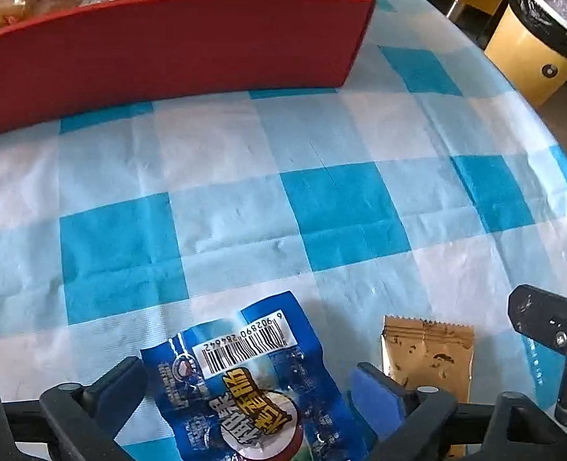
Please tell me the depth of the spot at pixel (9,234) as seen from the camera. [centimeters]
15.7 centimeters
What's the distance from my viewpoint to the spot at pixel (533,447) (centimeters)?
6.0 centimeters
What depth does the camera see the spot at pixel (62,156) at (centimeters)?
18.1 centimeters
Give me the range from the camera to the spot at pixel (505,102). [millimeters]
269 millimeters
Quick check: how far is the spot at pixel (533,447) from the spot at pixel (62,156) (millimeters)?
224 millimeters
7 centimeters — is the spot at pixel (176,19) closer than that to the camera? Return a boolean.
false
